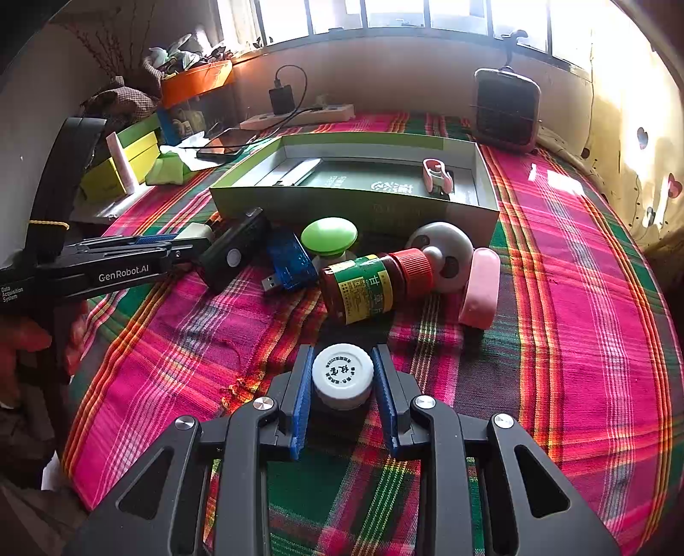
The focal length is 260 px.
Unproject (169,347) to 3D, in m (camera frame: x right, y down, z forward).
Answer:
(-0.114, 0.040, 0.145)

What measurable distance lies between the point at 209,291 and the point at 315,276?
8.1 cm

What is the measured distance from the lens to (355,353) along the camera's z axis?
0.112 meters

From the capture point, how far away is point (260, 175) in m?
0.280

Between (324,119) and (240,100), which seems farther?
(240,100)

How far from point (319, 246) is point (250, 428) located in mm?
104

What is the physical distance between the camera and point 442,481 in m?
0.046

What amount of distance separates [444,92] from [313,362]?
609 mm

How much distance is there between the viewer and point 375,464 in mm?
94

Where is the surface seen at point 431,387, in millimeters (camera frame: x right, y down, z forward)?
(44, 48, 115)

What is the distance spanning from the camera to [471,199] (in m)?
0.215

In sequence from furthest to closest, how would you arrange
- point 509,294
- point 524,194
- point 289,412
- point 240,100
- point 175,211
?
1. point 240,100
2. point 175,211
3. point 524,194
4. point 509,294
5. point 289,412

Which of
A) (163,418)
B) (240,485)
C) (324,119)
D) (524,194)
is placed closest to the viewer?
(240,485)

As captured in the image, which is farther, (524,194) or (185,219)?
(185,219)

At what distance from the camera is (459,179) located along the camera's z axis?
0.790ft

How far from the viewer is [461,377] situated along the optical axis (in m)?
0.115

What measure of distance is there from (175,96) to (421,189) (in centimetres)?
64.9

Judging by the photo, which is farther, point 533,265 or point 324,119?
point 324,119

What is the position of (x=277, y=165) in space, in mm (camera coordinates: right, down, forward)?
(-81, -155, 305)

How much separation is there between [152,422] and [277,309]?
0.354 ft

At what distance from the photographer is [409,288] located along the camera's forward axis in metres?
0.132

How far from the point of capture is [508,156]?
299mm

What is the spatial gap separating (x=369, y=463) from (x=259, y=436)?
56mm
